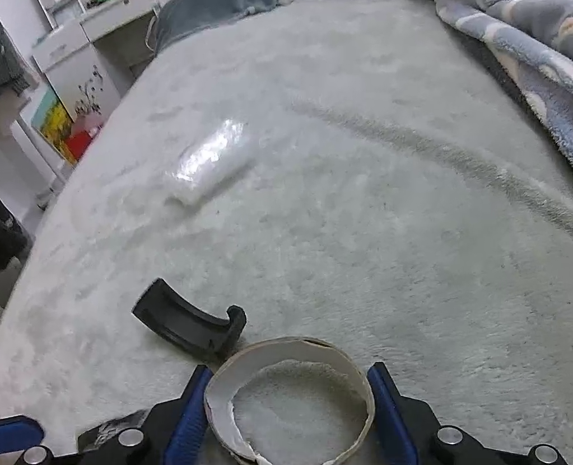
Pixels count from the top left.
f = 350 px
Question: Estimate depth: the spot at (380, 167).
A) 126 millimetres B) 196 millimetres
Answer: B

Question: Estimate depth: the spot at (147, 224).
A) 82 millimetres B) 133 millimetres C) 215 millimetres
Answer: C

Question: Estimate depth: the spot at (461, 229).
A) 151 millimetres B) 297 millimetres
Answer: A

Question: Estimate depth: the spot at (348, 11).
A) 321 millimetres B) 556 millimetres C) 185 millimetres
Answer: B

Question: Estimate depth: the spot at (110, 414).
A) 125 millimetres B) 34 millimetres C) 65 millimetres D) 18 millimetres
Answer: A

